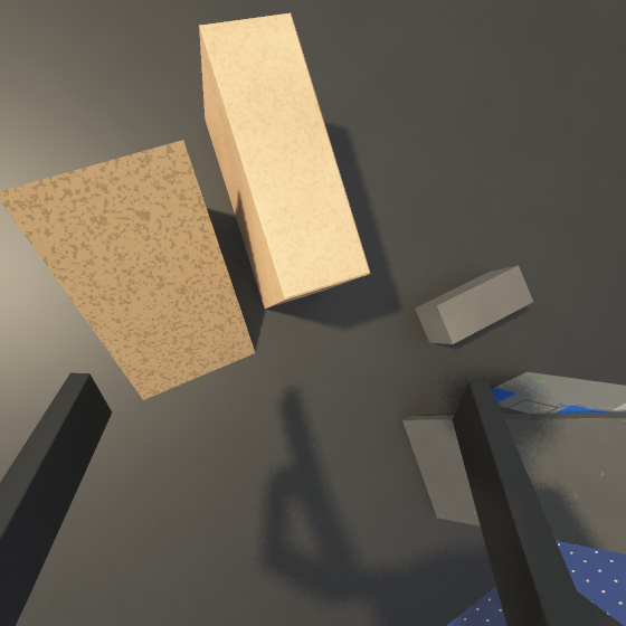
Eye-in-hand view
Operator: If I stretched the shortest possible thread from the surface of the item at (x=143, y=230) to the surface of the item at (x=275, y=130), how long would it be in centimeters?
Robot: 1.5
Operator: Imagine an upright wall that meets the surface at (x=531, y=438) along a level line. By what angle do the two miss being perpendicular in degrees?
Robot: 60
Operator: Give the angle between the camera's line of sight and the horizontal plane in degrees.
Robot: 77
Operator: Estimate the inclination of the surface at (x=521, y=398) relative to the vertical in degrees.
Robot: 0
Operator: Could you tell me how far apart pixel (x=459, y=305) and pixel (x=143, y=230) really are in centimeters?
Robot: 18.0
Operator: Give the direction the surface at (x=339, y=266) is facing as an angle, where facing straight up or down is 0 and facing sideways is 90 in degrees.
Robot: 0
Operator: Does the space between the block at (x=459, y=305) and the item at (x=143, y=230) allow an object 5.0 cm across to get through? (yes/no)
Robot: yes
